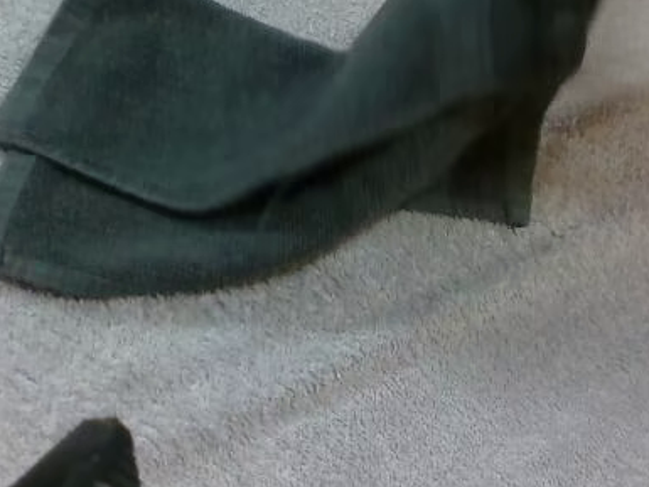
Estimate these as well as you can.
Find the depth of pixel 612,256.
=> 49.1cm, roughly.
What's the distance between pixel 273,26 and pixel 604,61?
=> That's roughly 19.3cm.
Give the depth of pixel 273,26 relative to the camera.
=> Pixel 273,26 sits about 50.9cm away.
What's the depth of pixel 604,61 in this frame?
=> It's about 57.2cm away.
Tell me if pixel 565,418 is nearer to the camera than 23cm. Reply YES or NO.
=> NO
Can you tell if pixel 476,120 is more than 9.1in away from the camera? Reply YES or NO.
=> YES
